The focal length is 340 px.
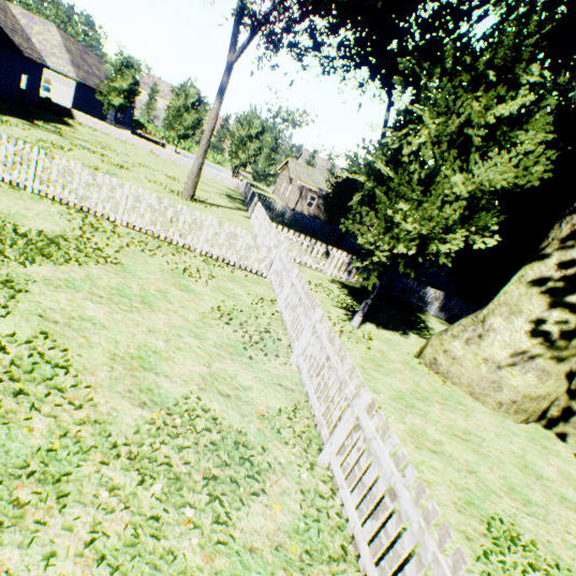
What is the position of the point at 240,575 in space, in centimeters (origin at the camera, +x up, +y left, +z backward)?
(-260, 43, -301)

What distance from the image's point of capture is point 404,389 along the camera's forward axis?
8.26m

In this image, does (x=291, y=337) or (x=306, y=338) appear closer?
(x=306, y=338)

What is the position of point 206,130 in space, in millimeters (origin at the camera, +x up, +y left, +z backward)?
(8266, 4340, -18024)

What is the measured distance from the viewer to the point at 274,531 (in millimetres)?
3541

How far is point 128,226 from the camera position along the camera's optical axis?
10490mm

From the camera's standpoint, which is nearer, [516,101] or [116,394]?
[116,394]

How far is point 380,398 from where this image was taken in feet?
24.0

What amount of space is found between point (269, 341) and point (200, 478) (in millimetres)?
3958

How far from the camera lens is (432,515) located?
301cm

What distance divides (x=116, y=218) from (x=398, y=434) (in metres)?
9.87

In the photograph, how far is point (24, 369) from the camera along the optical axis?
12.9 ft

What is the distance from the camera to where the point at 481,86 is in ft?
27.7

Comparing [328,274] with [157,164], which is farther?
[157,164]

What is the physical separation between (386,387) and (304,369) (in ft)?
8.49

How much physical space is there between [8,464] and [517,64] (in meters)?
11.4

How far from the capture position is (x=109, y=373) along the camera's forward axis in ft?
14.9

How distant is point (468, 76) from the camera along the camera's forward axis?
832 cm

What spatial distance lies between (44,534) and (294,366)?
4.85 metres

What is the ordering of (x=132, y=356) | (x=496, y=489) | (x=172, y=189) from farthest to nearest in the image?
(x=172, y=189)
(x=496, y=489)
(x=132, y=356)

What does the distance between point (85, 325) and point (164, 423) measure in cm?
227

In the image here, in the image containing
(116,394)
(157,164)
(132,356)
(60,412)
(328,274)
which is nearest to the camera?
(60,412)

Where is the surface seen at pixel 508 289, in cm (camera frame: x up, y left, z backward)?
(-4, -606, -989)
